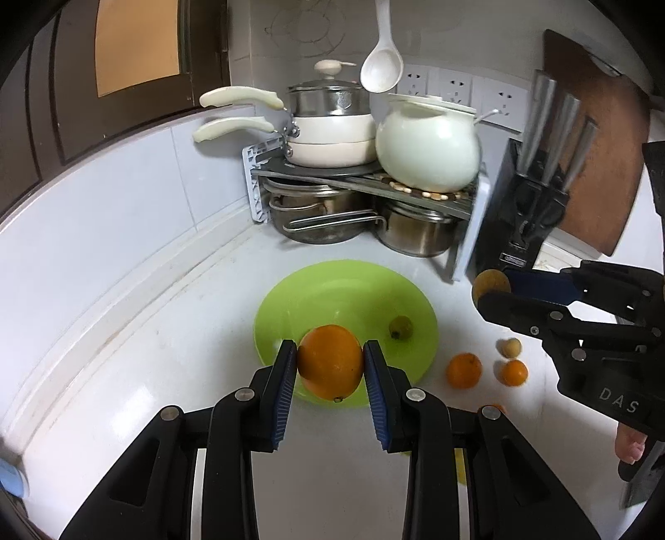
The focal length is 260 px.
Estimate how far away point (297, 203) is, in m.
0.40
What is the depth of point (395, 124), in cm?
27.6
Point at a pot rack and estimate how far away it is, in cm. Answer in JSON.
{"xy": [257, 156], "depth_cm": 42.0}
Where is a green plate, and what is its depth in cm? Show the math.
Position in the image: (354, 295)
Endpoints: (260, 306), (437, 328)
Size in the image = sqrt((437 - 260)^2 + (328 - 306)^2) = 178 px
True size ≈ 22.5 cm
Distance from the camera = focal length * true size / size in the image = 260 * 22.5 / 178 = 32.9 cm
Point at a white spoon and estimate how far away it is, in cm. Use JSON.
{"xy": [382, 70], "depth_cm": 29.8}
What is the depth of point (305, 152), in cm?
37.0
